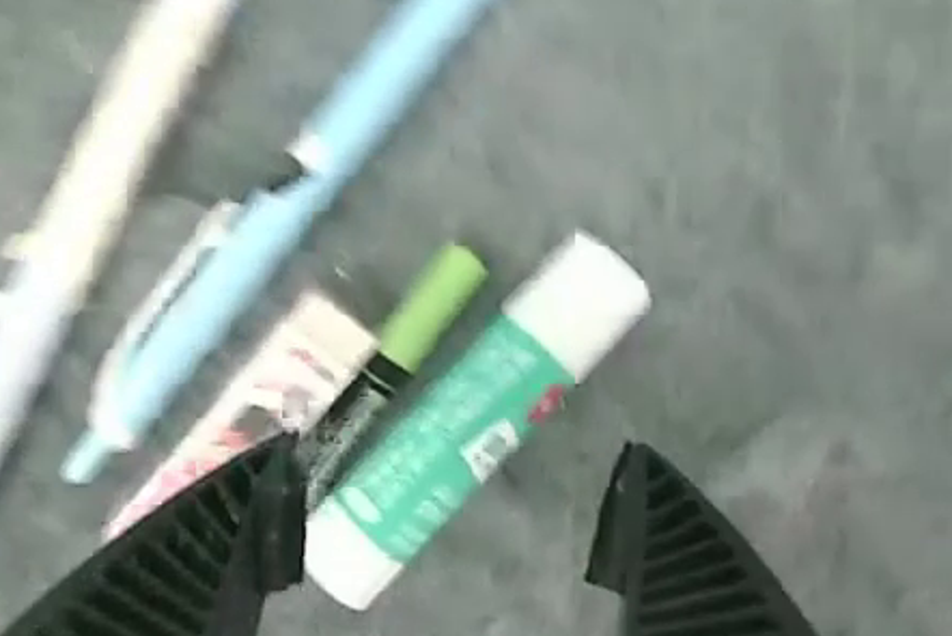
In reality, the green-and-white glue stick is 1.9 centimeters wide.
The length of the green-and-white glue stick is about 8.2 centimeters.
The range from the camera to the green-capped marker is 18.7 centimeters.
